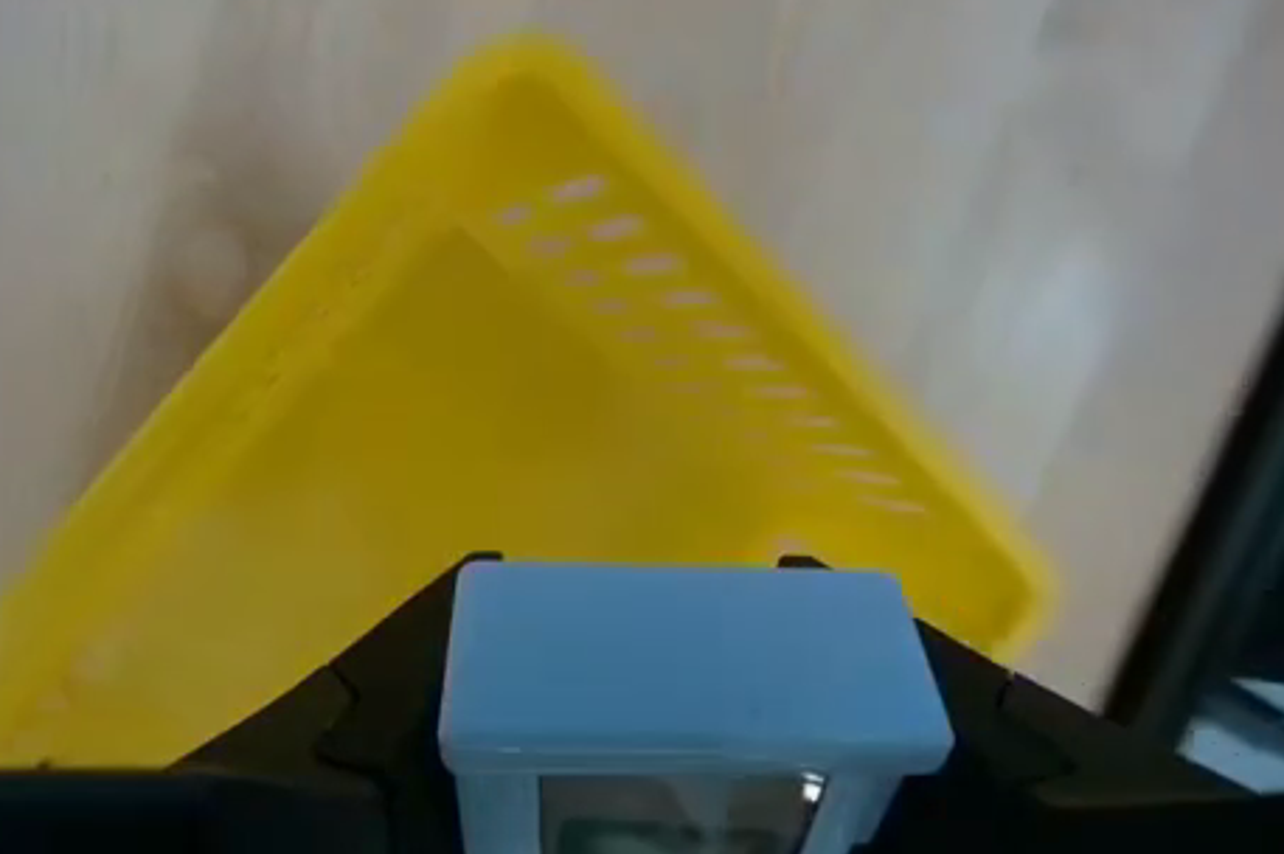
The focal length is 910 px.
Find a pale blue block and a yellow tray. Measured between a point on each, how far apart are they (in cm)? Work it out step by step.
Pale blue block: pixel (689, 681), depth: about 6.3 cm
Yellow tray: pixel (490, 456), depth: about 16.5 cm
Difference across the image: about 2.5 cm
Depth difference = 16.5 - 6.3 = 10.2 cm
Straight-line distance = sqrt(difference across the image^2 + depth difference^2) = sqrt(2.5^2 + 10.2^2) = 10.5 cm
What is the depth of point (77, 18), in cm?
13.4
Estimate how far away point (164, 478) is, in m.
0.149
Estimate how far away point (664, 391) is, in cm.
17.2
